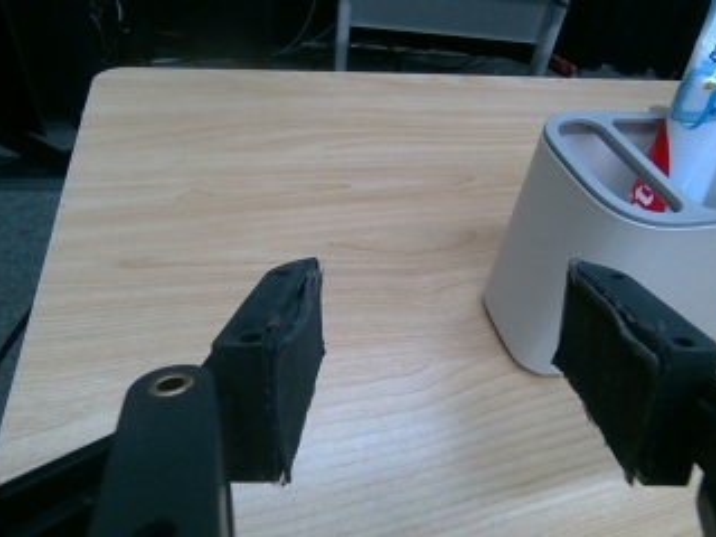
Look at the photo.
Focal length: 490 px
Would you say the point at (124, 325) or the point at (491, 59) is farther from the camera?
The point at (491, 59).
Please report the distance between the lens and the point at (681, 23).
2.000 meters.
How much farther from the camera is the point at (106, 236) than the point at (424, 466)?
0.078 meters.
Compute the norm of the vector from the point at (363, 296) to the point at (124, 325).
0.123 meters.
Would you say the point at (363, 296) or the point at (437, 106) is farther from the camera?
The point at (437, 106).
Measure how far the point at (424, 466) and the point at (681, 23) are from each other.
2.540 meters.
